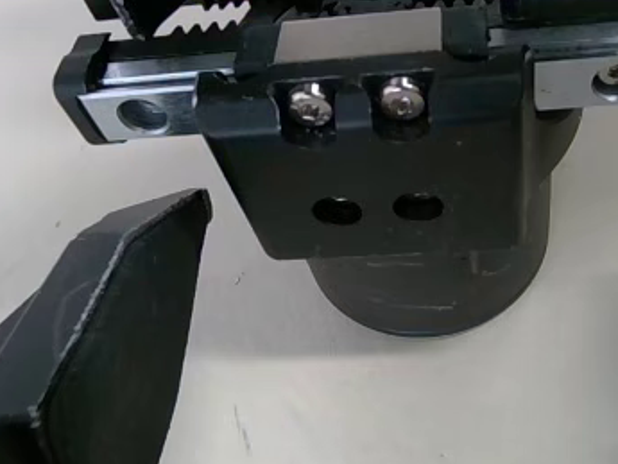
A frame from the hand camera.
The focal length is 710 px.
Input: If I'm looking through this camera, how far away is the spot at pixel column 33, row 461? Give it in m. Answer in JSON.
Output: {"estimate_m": 0.066}
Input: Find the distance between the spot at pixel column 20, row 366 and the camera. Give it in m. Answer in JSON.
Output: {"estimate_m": 0.069}
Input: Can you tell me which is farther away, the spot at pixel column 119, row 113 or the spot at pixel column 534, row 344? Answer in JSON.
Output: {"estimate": "spot at pixel column 534, row 344"}
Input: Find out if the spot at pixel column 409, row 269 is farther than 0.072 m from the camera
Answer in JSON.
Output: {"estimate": true}
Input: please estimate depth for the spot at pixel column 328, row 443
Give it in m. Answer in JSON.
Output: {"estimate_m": 0.121}
